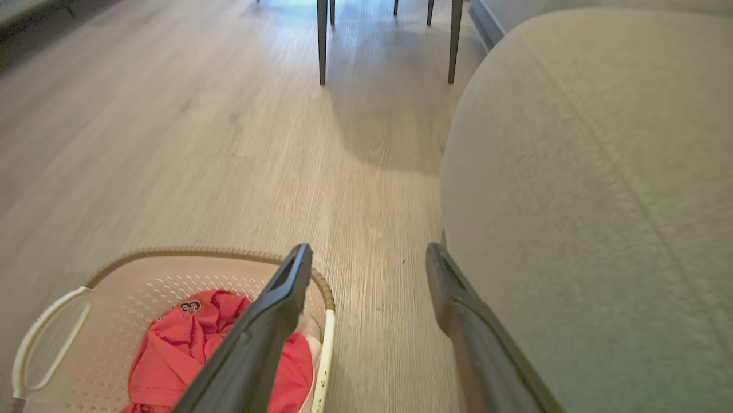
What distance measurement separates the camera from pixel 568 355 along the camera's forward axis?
15.7 cm

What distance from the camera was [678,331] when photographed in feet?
0.390

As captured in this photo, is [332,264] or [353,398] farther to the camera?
[332,264]

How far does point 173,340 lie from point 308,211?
0.297 m

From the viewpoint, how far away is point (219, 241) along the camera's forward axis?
0.525m

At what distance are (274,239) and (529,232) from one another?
0.432 m

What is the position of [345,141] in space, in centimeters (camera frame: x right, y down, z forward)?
(-5.1, -15.0, 69.4)

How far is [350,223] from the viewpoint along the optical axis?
54.0 centimetres

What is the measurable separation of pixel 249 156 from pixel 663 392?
2.357 feet

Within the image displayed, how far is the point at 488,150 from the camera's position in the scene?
277mm

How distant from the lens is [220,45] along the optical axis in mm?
1085

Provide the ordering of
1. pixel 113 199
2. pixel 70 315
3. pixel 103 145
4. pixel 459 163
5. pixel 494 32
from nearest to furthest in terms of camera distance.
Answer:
1. pixel 459 163
2. pixel 70 315
3. pixel 113 199
4. pixel 103 145
5. pixel 494 32

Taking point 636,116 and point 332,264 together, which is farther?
point 332,264

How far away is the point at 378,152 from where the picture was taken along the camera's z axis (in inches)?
26.17

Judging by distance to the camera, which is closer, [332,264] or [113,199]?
[332,264]

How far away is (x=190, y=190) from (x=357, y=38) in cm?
83.6

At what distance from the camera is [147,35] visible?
1184 millimetres

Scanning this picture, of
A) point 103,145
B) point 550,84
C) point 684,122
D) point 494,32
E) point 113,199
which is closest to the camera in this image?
point 684,122

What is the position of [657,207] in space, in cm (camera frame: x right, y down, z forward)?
(15.4, 0.3, 14.4)

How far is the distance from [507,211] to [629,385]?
13.3 cm

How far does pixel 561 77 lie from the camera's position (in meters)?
0.220

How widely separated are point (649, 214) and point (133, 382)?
0.509 metres

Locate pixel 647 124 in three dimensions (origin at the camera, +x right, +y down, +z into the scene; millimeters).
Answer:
(170, -47, 165)
